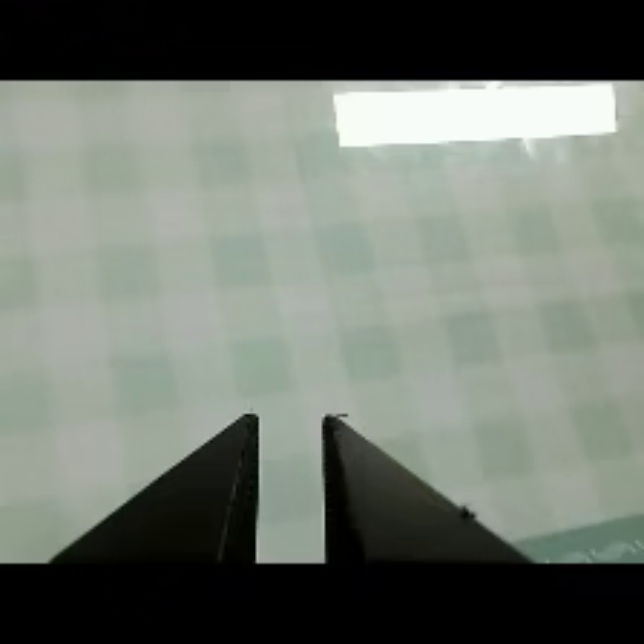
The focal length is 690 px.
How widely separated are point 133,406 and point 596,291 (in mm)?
355

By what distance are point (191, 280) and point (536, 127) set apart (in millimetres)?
317

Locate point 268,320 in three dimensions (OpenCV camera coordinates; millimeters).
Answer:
(-21, -9, 473)

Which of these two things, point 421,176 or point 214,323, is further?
point 421,176

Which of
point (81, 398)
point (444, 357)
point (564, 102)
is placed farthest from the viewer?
point (564, 102)

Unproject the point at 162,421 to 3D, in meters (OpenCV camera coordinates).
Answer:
(-0.087, 0.056, 0.438)

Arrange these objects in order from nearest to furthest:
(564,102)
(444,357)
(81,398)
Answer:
(81,398)
(444,357)
(564,102)

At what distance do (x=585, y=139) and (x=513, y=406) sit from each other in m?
0.249

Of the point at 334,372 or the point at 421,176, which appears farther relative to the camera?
the point at 421,176

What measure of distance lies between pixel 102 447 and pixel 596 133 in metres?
0.469

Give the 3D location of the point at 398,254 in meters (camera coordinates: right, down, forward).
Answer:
(0.072, -0.058, 0.509)

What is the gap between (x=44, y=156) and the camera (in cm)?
48.0

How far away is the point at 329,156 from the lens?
523 mm

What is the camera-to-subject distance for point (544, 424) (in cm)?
48.7

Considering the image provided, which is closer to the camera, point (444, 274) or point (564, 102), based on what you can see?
point (444, 274)

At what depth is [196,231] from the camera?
1.587ft

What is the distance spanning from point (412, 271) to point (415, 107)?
0.144 meters

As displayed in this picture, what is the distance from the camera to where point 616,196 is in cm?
56.5

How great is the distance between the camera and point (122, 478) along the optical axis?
42.1 cm

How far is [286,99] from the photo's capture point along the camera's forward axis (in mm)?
532

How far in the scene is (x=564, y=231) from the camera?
54.4 centimetres

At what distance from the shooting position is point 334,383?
0.467 metres

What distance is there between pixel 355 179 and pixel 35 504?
315mm
